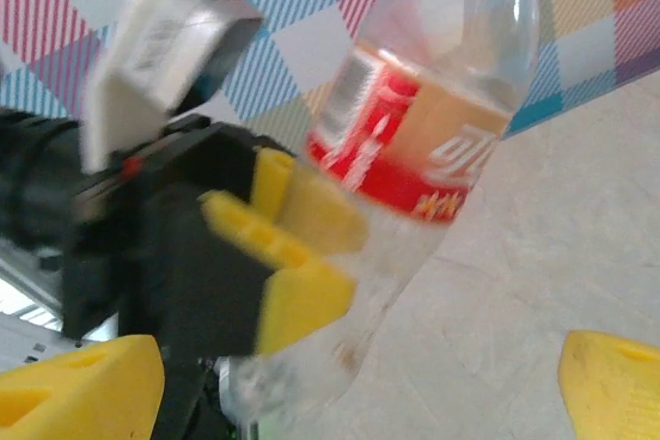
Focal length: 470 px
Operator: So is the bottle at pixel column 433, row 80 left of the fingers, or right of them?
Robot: In the photo, the bottle at pixel column 433, row 80 is found to the right of the gripper.
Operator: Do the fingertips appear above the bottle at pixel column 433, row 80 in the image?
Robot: No.
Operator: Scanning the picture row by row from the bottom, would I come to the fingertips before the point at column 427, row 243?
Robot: Yes.
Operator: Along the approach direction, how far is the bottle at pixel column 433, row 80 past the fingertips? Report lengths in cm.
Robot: The forward distance from the fingertips along the approach axis to the bottle at pixel column 433, row 80 is 7.7 centimeters.
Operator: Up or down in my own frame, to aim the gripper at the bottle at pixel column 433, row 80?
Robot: In the end effector's frame, pointing straight at the bottle at pixel column 433, row 80 requires the gripper to move up.
